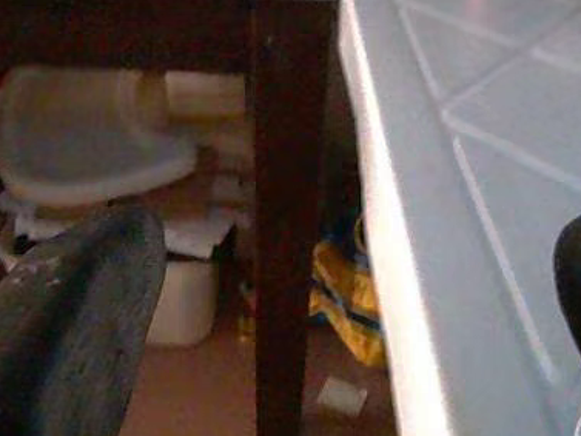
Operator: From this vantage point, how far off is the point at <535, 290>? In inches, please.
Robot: 7.2in
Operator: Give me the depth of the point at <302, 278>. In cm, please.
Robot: 62.7cm
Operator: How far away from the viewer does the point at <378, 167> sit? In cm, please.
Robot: 24.1cm
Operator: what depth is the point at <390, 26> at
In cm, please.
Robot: 33.5cm
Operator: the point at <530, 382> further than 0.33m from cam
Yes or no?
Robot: no
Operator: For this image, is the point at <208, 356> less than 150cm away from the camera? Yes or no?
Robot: yes
